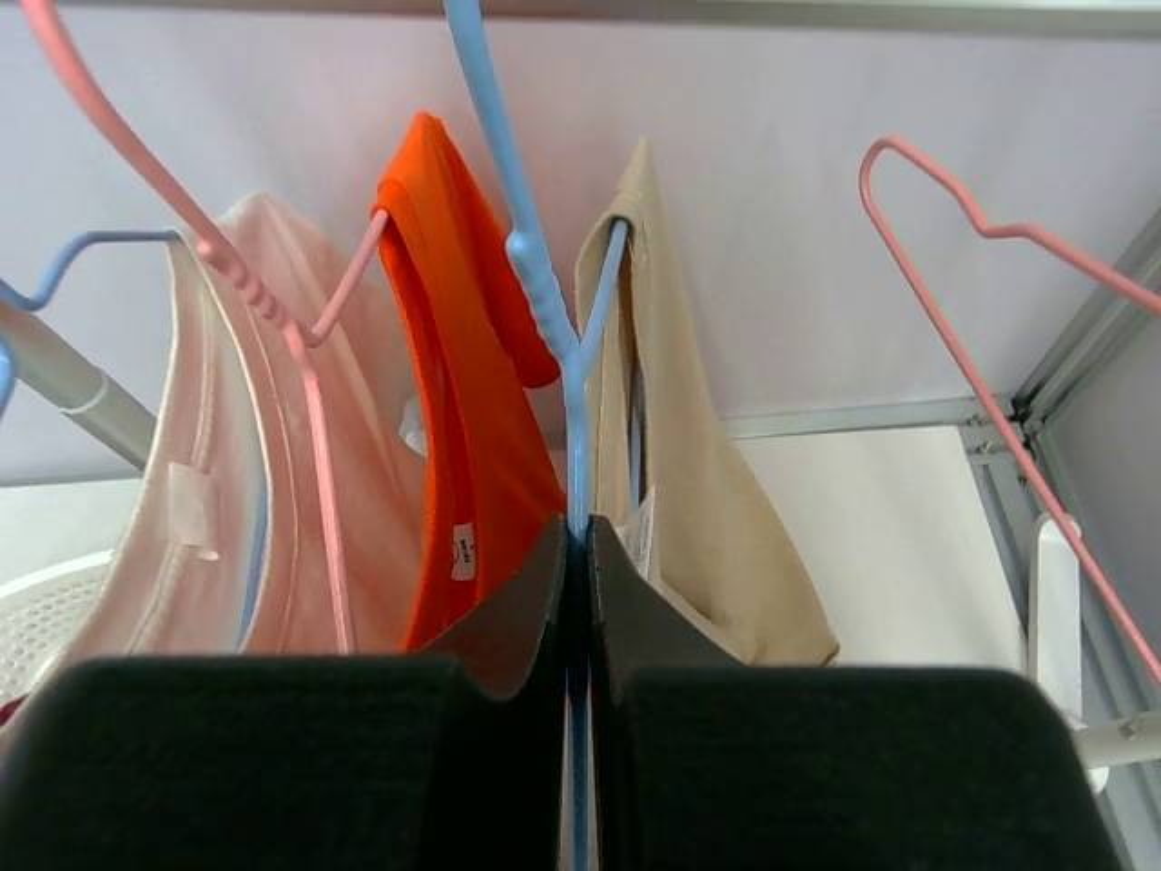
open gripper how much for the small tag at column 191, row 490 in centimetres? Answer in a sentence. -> I'd estimate 1.6cm.
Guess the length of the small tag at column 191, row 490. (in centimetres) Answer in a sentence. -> It measures roughly 2.8cm.
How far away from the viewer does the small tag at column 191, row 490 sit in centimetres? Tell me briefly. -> About 24.3cm from the camera.
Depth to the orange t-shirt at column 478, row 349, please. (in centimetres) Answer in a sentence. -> I'd say 30.4cm.
